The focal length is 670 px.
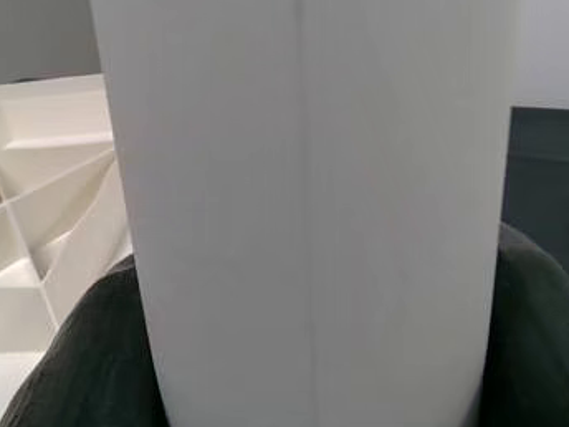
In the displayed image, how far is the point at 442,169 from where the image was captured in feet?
0.182

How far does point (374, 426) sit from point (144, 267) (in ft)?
0.083

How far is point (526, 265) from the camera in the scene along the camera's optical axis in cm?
7.1

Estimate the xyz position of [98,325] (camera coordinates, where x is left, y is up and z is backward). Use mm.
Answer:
(19, -11, -67)

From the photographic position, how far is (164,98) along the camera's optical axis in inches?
2.14

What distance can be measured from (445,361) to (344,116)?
0.081 feet

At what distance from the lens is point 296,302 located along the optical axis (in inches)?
2.20

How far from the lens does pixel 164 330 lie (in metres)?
0.061

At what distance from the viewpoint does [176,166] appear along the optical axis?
0.182ft

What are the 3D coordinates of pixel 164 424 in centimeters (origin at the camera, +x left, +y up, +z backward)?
(1.2, -2.1, -6.6)

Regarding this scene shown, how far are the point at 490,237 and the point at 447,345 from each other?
1.0 cm

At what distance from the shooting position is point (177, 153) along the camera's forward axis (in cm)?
5.5

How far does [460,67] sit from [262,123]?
0.017 meters

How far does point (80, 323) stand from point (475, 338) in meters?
0.039

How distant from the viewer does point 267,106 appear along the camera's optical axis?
5.2 cm

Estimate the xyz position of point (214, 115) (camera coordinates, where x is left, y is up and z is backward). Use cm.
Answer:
(0.6, 0.8, -5.3)

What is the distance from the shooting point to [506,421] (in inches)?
2.47
